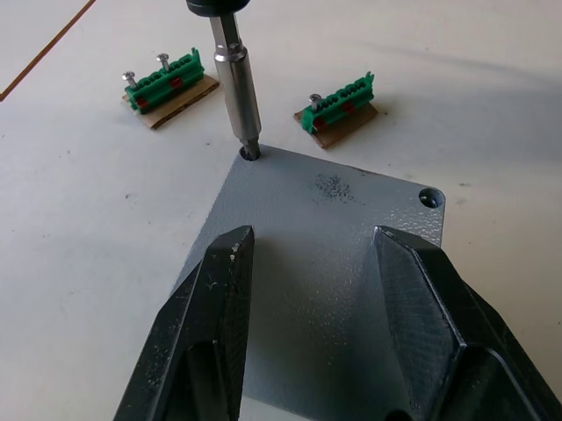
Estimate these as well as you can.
**Question:** In terms of depth, which comes first from the camera: the spot at (63, 315) or the spot at (287, 187)? Answer in a sentence.
**Answer:** The spot at (287, 187) is the nearer one.

**Question:** If you measured straight from the spot at (287, 187) to the spot at (360, 87) with a ruler, what would you get in millimetres? Tell me briefly.
**Answer:** Estimated: 112mm.

**Question:** How much extra depth does the spot at (349, 137) have over the spot at (147, 231) in millimetres? Tell me briefly.
**Answer:** 32mm, approximately.

**Question:** Please give distance of the spot at (451, 161) from the spot at (349, 137). I need it in millimetres. Answer in a sentence.
**Answer:** My estimate is 57mm.

**Question:** Find the depth of the spot at (451, 161). I need it in millimetres. Answer in a sentence.
**Answer:** The depth is 188mm.

**Question:** Calculate the distance from the spot at (63, 315) to the spot at (133, 198). I need it in millimetres. Tell me briefly.
**Answer:** Best guess: 60mm.

**Question:** What's the z-distance of the spot at (133, 198) from the camera in millimetres? Tell me briefly.
**Answer:** 171mm from the camera.

**Question:** I'd like the distance from the camera to the spot at (360, 87). I need it in millimetres. Tell me briefly.
**Answer:** 195mm or so.

